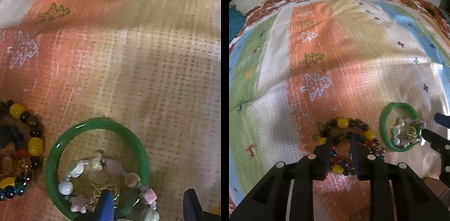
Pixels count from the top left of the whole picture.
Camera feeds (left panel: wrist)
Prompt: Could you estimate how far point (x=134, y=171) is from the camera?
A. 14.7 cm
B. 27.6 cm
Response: A.

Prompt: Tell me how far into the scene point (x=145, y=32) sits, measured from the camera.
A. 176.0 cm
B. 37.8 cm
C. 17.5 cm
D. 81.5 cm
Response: C.

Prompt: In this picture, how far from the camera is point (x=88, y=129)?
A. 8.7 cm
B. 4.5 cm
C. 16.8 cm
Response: C.

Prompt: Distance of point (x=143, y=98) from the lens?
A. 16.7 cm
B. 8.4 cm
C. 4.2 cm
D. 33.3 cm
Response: A.

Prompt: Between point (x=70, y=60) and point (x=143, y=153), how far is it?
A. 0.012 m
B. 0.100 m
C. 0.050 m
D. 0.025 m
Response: B.

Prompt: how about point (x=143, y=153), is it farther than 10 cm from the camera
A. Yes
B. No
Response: A.

